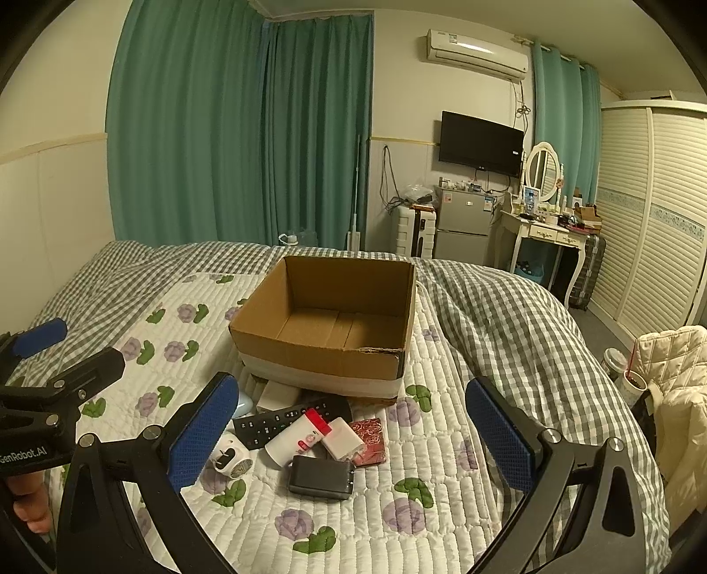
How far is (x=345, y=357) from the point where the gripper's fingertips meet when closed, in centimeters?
16.3

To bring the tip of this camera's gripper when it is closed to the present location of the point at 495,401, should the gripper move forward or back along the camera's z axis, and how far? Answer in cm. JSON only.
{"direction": "back", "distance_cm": 4.5}

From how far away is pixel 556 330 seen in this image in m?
0.316

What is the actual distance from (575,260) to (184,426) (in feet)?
8.448

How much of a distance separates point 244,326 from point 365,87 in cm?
226.2

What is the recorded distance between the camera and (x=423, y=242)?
185.5 cm

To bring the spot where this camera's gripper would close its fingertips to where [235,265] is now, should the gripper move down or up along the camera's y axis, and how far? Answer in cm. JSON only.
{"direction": "up", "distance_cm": 11.3}

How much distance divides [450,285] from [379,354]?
0.343 meters

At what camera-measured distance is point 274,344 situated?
0.301 metres

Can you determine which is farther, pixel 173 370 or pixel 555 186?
pixel 555 186

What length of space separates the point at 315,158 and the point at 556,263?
7.762 ft

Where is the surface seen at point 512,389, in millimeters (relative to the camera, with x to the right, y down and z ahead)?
(202, 117, 289)

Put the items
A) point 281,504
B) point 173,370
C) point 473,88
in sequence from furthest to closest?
point 473,88, point 173,370, point 281,504

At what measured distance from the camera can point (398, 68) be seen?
1.637m

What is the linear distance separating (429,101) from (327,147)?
0.947m

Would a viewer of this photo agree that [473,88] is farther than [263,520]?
Yes

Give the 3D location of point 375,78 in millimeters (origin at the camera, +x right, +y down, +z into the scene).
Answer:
(185, -1798, 1715)

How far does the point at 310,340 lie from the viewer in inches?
17.37

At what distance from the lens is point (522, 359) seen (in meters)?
0.320

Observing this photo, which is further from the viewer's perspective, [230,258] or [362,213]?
[362,213]

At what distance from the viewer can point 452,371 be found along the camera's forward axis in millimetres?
365

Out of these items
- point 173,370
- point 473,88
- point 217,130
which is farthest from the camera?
point 473,88

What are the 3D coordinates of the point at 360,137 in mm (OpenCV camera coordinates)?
(61, -1318, 1986)

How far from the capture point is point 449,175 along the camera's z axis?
197.1 centimetres

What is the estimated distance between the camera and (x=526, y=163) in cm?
173.4

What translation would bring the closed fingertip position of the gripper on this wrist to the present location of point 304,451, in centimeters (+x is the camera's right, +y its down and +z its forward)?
(-5.6, 13.7, 13.7)

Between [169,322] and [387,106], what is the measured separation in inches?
86.92
